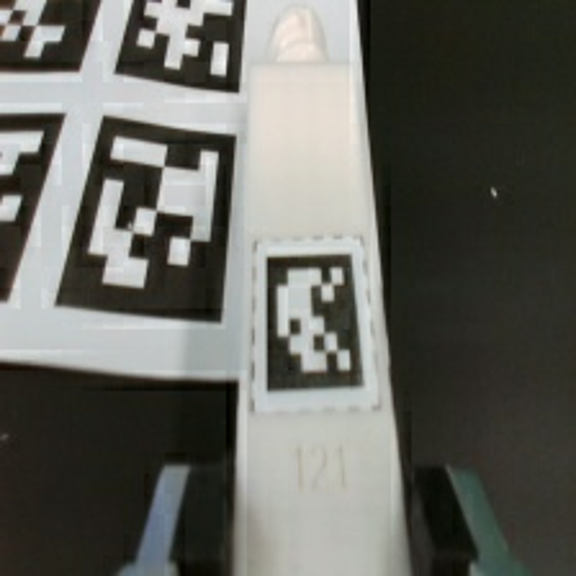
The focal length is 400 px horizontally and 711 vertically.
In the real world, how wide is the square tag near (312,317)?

Around 2 cm

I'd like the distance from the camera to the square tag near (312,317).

Around 9 cm

